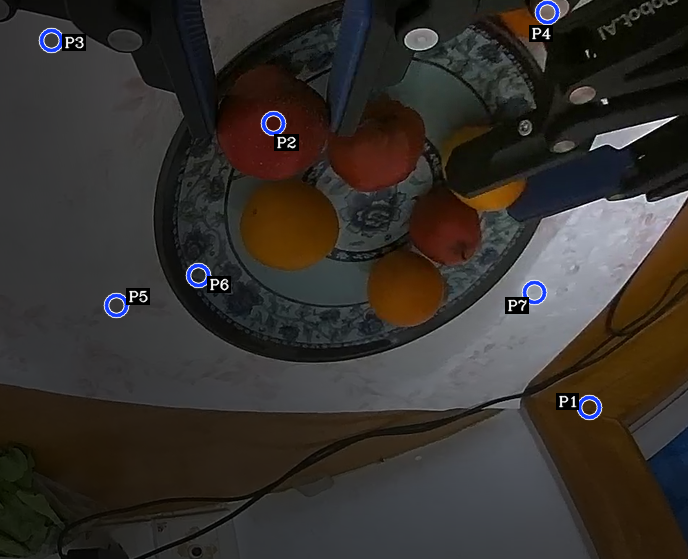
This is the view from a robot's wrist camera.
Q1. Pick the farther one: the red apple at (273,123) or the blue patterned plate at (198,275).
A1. It's the blue patterned plate.

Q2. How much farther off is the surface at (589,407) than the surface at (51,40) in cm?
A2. Estimated 32.4 cm.

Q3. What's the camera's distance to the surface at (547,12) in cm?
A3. Its depth is about 6.6 cm.

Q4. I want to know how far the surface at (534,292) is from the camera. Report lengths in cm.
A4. The surface at (534,292) sits about 28.9 cm away.

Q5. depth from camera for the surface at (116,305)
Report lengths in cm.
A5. Roughly 18.7 cm.

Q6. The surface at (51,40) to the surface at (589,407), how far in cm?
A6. Approximately 53.5 cm.

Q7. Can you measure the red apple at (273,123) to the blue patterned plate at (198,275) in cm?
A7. It comes to 8.9 cm.

